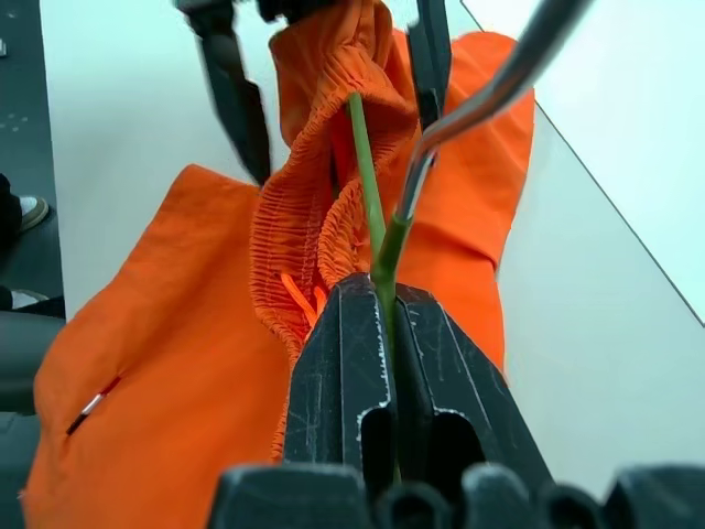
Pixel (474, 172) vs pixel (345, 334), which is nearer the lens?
pixel (345, 334)
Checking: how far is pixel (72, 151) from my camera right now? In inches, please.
12.2
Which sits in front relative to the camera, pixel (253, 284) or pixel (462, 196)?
pixel (253, 284)
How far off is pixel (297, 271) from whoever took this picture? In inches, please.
6.3
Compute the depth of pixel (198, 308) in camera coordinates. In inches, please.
9.8
